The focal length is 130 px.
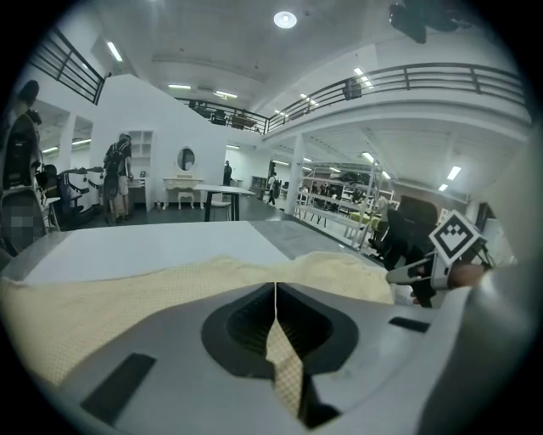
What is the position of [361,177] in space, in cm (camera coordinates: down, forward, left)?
(-77.1, 213.0, -167.5)

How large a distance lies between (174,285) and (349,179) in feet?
9.269

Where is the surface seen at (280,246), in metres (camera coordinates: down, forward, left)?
(0.086, 0.380, -0.018)

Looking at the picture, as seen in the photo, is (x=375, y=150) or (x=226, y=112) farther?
(x=226, y=112)

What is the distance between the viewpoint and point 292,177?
3.554 m

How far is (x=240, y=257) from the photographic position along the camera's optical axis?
30.3cm

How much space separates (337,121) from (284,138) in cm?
196.8

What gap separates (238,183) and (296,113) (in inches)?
153.18

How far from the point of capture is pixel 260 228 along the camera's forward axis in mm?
485

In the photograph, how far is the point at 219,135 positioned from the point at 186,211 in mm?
2270

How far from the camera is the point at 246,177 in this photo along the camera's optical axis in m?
6.054

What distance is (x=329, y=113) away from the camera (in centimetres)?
221.5

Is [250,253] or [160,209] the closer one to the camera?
[250,253]

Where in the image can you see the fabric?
[284,364]

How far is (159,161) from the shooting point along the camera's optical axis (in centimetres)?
240.2

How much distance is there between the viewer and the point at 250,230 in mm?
460

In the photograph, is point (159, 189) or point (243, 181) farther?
point (243, 181)

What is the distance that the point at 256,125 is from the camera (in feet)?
16.507
